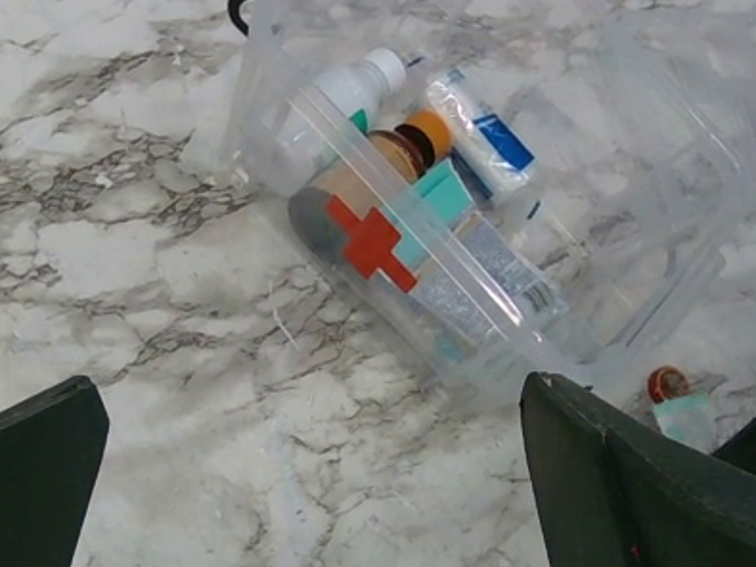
Input: Can you confirm the brown bottle at (420, 142) lies to the right of the end effector?
Output: yes
Input: How far forward is the brown bottle at (420, 142), measured from the fingertips along where the gripper points, in millimetres?
Output: 248 millimetres
